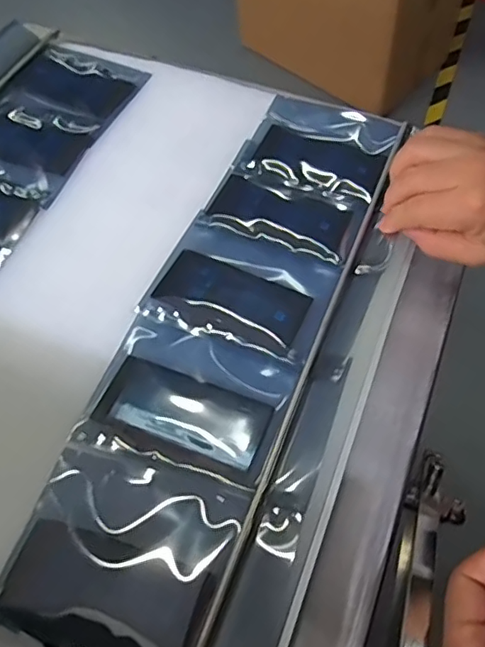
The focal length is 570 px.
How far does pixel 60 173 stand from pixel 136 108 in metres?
0.085

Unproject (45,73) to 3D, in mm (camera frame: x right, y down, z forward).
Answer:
(-174, -223, 510)

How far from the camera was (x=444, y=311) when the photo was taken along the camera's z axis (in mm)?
410

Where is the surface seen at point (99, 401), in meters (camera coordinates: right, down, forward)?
(-0.084, 0.045, 0.363)

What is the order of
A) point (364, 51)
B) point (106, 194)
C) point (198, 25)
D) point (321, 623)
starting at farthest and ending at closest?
1. point (198, 25)
2. point (364, 51)
3. point (106, 194)
4. point (321, 623)

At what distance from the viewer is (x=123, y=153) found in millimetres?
454

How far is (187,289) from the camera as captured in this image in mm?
395

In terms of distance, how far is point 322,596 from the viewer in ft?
1.127

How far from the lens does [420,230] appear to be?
368 mm

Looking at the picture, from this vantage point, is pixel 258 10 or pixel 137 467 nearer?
pixel 137 467

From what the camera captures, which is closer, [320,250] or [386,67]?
[320,250]

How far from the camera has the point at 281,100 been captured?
469mm

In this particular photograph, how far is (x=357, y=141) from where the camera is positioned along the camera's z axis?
1.468 ft

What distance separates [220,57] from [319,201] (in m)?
2.089

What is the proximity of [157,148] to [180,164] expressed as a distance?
0.024 metres

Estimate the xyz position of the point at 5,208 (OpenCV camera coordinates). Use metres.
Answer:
(-0.174, -0.087, 0.440)

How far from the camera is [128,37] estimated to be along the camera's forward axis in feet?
7.926

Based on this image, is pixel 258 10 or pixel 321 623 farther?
pixel 258 10

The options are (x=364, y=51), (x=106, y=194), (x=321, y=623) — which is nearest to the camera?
(x=321, y=623)

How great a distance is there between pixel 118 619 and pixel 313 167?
1.054 feet

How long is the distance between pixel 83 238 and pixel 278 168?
0.506ft

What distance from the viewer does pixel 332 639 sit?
0.334m

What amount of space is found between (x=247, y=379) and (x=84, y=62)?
13.45 inches
